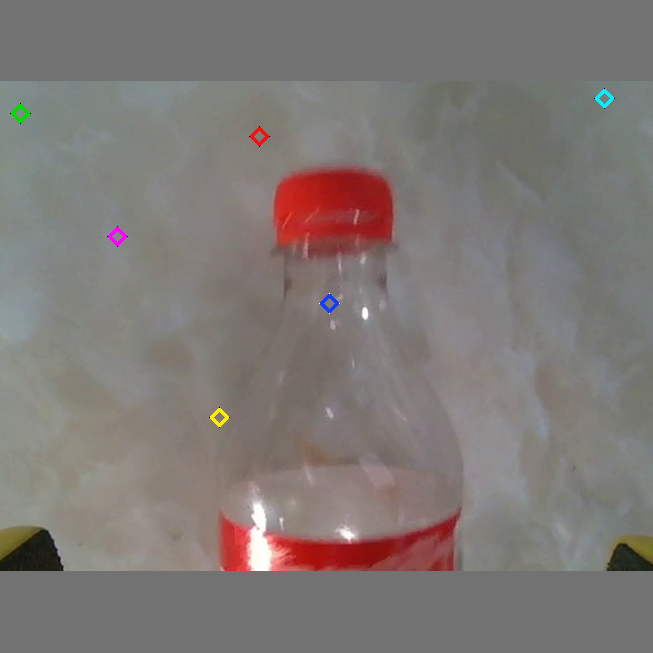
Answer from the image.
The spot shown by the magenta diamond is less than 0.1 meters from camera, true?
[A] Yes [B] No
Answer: B
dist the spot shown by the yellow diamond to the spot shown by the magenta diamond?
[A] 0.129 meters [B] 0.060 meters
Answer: B
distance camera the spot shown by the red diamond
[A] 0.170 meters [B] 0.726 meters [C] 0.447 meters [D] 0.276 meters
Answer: A
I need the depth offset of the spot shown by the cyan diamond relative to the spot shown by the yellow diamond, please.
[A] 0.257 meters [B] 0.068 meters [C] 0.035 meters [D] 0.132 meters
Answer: C
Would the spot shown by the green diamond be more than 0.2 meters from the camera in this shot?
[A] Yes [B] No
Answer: B
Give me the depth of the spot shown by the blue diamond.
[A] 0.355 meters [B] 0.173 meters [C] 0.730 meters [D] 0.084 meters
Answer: B
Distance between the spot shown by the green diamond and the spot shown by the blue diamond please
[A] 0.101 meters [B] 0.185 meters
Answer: A
